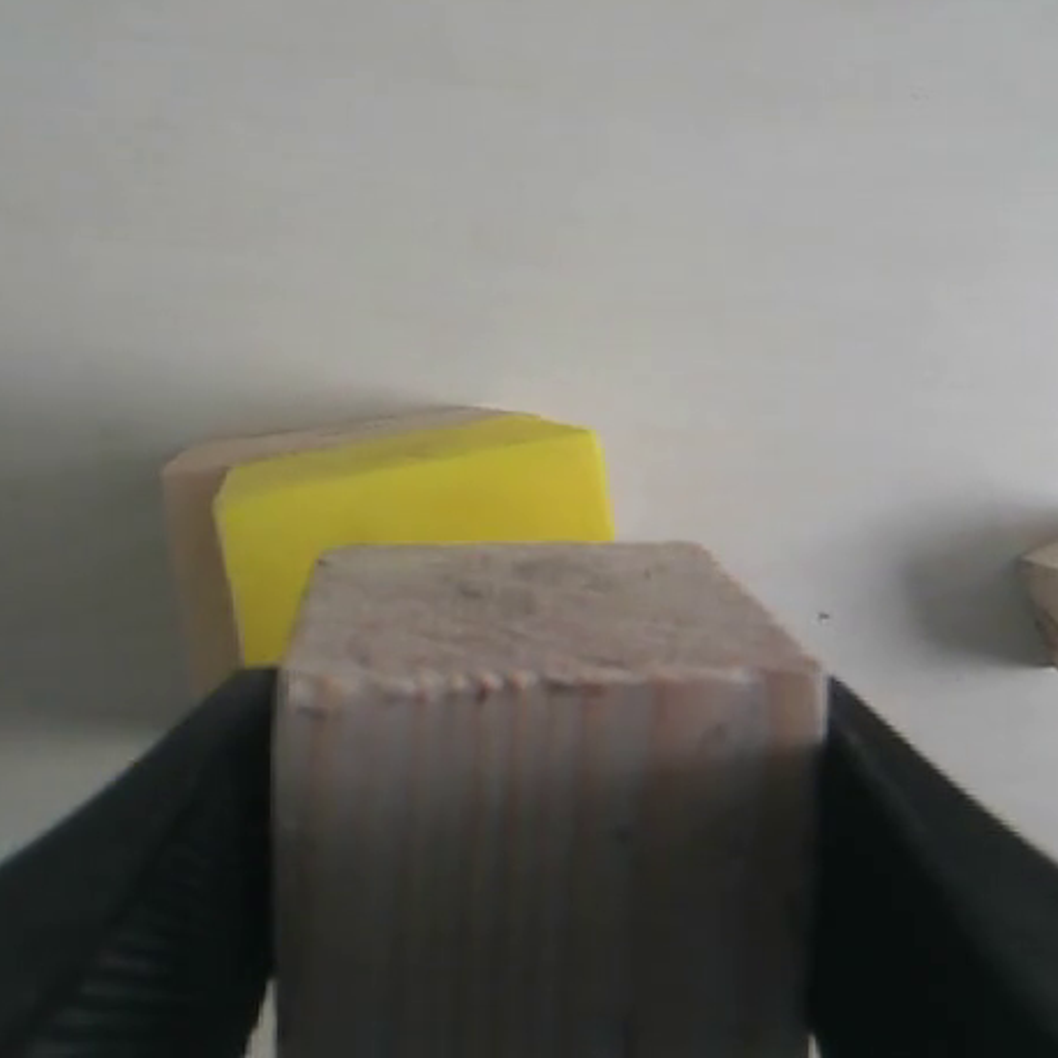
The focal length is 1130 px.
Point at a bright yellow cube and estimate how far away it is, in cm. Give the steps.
Position in the image: (497, 479)
Edge pixels: (228, 571), (603, 481)
Apparent size = sqrt((603 - 228)**2 + (571 - 481)**2) = 386 px
Real size ~ 5.9 cm
Distance = focal length * real size / apparent size = 1130 * 5.9 / 386 = 17.3 cm
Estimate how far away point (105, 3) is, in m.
0.29
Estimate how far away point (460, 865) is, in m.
0.08
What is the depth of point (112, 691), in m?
0.30
